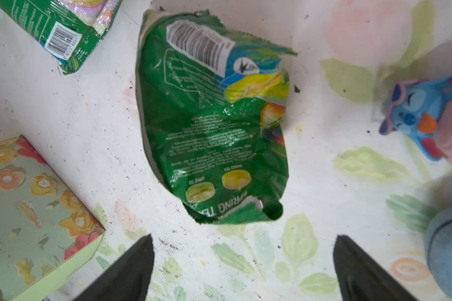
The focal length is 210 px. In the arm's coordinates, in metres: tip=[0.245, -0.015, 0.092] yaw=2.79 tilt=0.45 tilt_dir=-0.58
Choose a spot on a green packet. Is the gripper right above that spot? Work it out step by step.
Green packet: at (211, 86)
Spot straight below the gripper: (251, 228)
Gap right in the picture ≈ -0.030 m
Gap up in the picture ≈ 0.062 m
Picture right, in the arm's axes = (cos(yaw), sin(yaw)) = (cos(2.79), sin(2.79)) = (-0.939, 0.344)
Picture up, in the arm's axes = (-sin(yaw), cos(yaw)) = (-0.344, -0.939)
Move = gap right × picture right + gap up × picture up = -0.030 × (-0.939, 0.344) + 0.062 × (-0.344, -0.939) = (0.007, -0.069) m
Goal = tip + move = (0.245, -0.015) + (0.007, -0.069) = (0.252, -0.084) m
Length of the move = √(0.007² + (-0.069)²) = 0.069 m
Lined up (within 0.02 m)? 0.069 ≥ 0.02, so no
